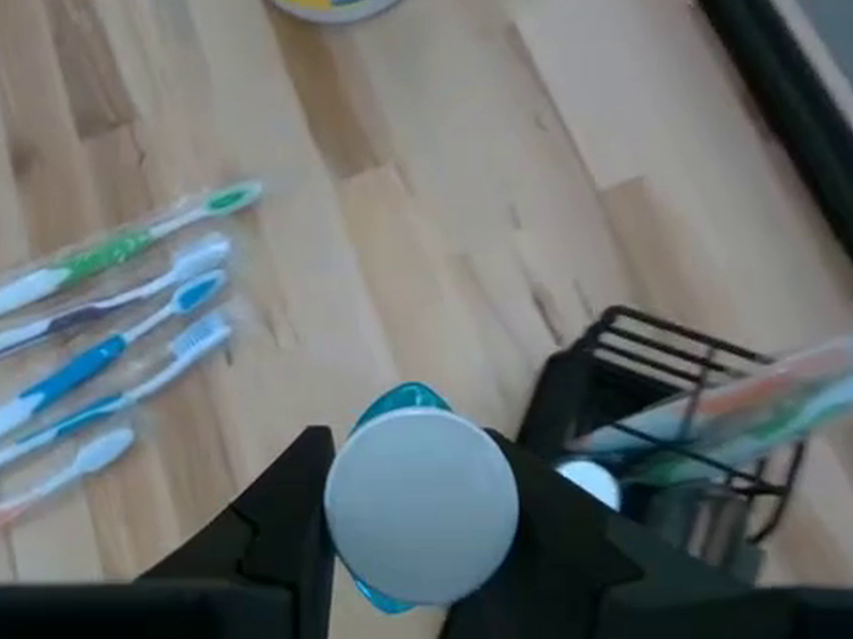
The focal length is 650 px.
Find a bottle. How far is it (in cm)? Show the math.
Pixel: (404, 506)
Edges: (348, 436), (488, 576)
Size in the image = √((488 − 348)² + (576 − 436)²) = 198 px
Actual size ≈ 2.3 cm
Distance from the camera = focal length × actual size / size in the image = 650 × 2.3 / 198 = 7.6 cm
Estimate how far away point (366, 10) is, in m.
0.37
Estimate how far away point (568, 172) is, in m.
0.35
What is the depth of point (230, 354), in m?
0.35
